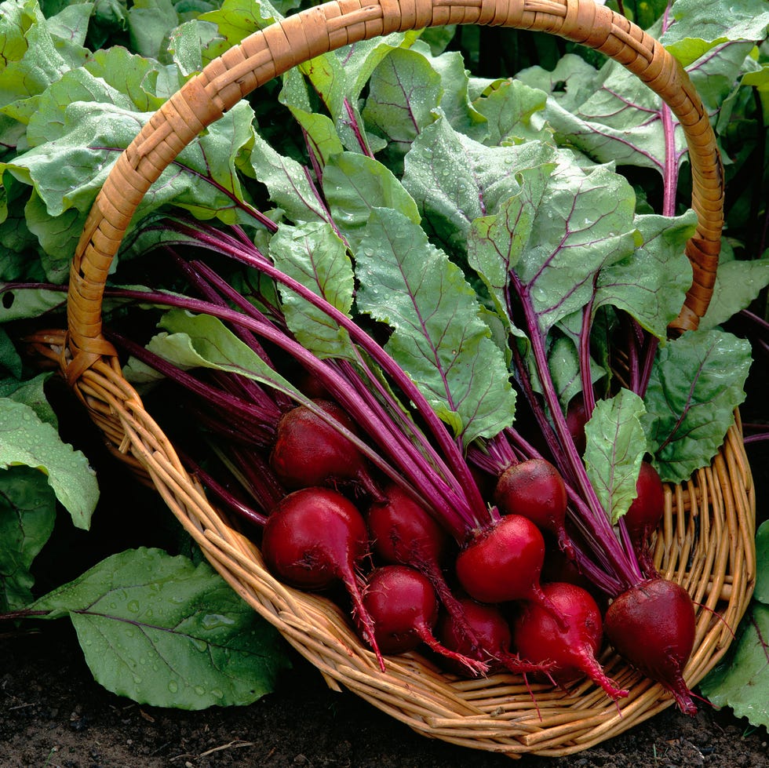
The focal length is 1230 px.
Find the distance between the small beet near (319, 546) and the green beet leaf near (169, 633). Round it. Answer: About 0.10 m, straight-line.
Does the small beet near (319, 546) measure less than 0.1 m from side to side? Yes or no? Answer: Yes.
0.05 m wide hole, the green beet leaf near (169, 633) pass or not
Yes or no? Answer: No.
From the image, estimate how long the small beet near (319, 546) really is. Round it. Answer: Roughly 0.10 m at its longest.
